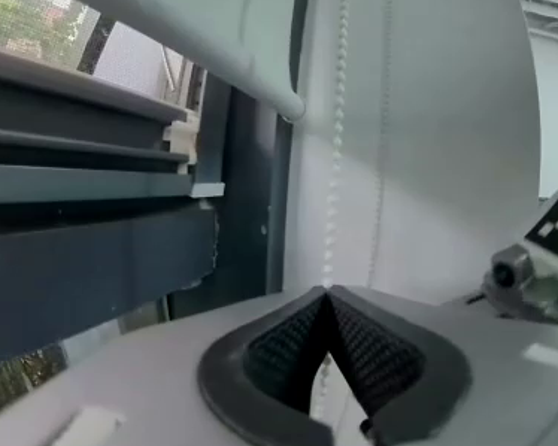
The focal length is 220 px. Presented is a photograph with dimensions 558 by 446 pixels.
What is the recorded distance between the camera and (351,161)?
185mm

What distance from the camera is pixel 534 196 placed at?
0.387 ft

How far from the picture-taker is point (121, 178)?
111 mm

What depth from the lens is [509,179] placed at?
0.417ft

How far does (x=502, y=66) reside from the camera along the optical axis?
0.104m

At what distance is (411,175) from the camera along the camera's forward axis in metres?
0.166

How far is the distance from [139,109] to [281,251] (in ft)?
0.525

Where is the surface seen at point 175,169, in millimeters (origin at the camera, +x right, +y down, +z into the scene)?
(-70, -33, 145)

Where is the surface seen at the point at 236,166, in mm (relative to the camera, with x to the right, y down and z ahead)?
(-37, -48, 192)

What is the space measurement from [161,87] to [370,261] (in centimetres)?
26.1

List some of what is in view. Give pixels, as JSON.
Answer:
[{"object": "chain", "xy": [336, 173]}]

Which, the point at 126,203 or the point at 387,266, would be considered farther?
the point at 387,266

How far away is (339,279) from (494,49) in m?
0.266

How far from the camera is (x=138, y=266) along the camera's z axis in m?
0.146

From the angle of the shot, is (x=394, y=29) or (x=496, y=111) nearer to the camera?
(x=496, y=111)

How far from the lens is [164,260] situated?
16.6 cm

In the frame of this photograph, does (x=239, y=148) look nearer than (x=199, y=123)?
No

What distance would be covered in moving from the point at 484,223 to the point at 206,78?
0.255 m
